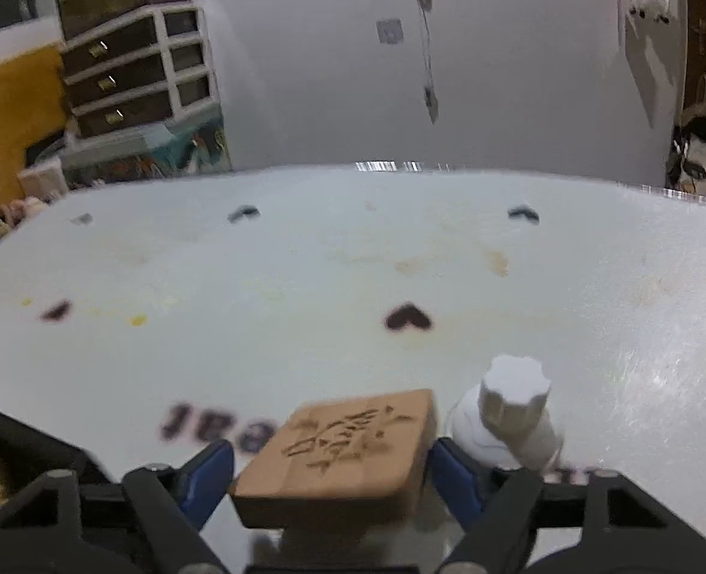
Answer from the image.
Estimate how far from the lens pixel x=376, y=431 is.
It's 13.1 cm away.

Do you think pixel x=474, y=432 or pixel x=400, y=259 is closer to the camera?
Pixel x=474, y=432 is nearer the lens.

How far away from the viewer does pixel x=434, y=304 sit?
27.5 cm from the camera.

